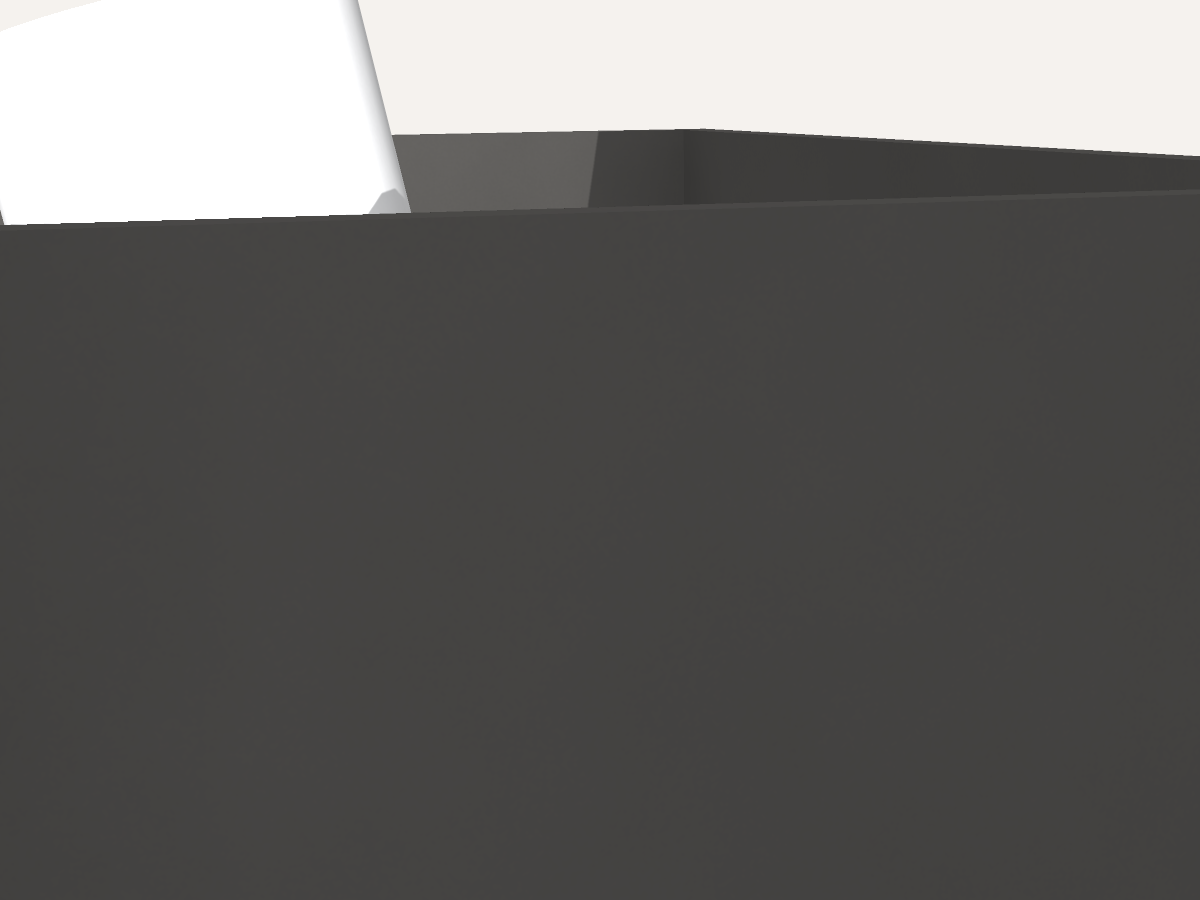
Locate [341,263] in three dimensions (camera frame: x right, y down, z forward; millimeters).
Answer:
(-28, -21, 236)

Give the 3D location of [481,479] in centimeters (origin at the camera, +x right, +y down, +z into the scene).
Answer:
(-1.4, 0.3, 24.5)

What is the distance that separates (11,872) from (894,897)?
4.22 inches

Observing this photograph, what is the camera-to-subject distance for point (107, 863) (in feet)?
0.79

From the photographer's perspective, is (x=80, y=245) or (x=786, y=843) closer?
(x=80, y=245)

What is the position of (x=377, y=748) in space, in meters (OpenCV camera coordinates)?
(-0.026, 0.034, 0.246)

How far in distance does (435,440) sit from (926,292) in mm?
62

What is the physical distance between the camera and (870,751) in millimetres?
264

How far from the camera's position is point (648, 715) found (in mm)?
255

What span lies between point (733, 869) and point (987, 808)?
34 millimetres

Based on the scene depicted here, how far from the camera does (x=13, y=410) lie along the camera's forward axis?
9.01 inches

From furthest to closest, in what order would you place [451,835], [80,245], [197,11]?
[197,11] → [451,835] → [80,245]

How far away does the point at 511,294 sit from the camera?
24.2 cm

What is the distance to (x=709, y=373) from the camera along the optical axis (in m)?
0.25

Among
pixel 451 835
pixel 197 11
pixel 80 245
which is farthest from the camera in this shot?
pixel 197 11

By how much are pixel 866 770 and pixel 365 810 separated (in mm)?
62

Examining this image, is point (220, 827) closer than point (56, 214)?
Yes

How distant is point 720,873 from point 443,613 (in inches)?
1.92

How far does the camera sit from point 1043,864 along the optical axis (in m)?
0.27

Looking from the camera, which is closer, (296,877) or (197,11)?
(296,877)

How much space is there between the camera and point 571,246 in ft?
0.80

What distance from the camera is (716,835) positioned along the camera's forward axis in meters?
0.26
